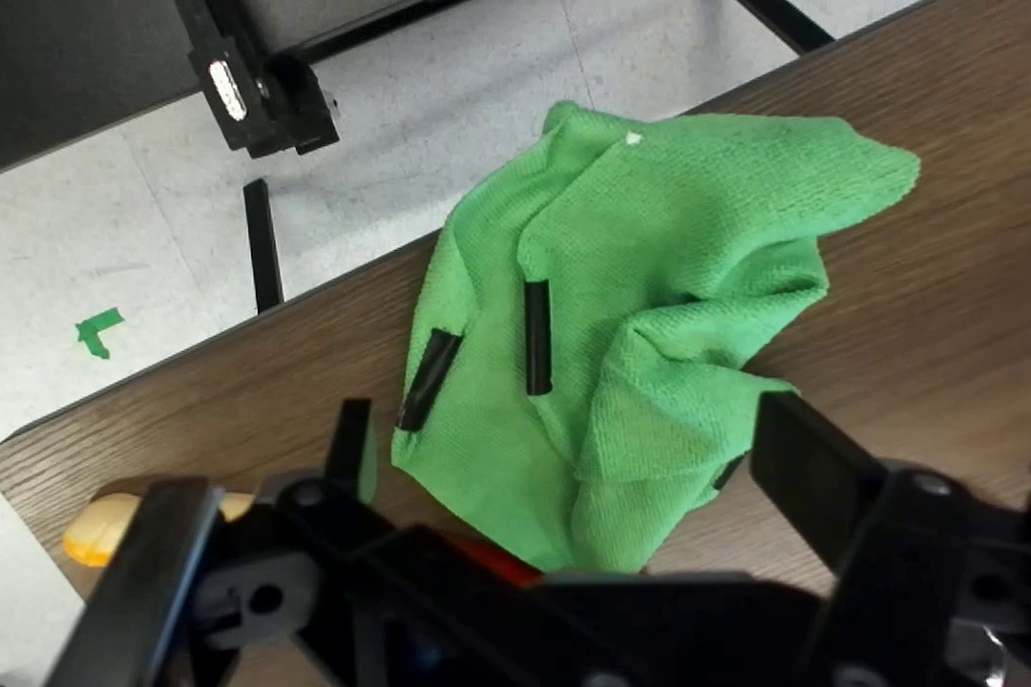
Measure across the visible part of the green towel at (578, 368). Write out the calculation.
Actual span ≈ 20.4 cm
Endpoints: (479, 531), (733, 115)
Span in pixels = √((733 - 479)² + (531 - 115)²) = 487 px
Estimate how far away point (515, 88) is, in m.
0.941
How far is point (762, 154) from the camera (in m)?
0.236
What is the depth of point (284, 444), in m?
0.327
